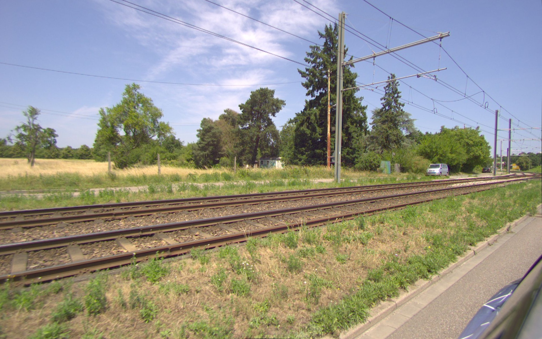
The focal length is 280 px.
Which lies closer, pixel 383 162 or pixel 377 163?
pixel 377 163

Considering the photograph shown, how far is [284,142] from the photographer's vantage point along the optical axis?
57127mm

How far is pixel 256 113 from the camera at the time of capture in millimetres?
50251

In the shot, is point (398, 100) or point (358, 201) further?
point (398, 100)

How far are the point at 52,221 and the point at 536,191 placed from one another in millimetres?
19689

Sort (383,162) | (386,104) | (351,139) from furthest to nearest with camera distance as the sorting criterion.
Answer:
(386,104)
(351,139)
(383,162)

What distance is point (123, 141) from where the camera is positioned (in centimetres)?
3477

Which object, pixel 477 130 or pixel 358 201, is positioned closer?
pixel 358 201

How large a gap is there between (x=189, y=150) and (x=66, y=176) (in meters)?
57.5

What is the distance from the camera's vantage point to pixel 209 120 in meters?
58.3

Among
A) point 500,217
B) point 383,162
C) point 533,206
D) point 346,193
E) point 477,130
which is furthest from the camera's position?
point 477,130

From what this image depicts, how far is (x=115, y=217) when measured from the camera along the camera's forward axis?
6983 millimetres

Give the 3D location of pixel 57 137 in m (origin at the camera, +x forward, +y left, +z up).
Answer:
(44.04, 33.04, 4.42)

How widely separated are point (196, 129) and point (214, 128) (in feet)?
13.1

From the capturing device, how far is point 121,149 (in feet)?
111

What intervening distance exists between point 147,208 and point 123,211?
110 centimetres

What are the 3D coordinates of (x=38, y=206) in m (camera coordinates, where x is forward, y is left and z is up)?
(7.91, 6.47, -1.11)

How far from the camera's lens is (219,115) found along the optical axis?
63387mm

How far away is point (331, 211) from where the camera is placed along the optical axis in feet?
28.4

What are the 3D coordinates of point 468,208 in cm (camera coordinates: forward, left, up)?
(795, -571, -115)

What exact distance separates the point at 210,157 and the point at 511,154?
6944 cm

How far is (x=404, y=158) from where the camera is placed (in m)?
40.5

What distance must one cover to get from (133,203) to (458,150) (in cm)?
5576
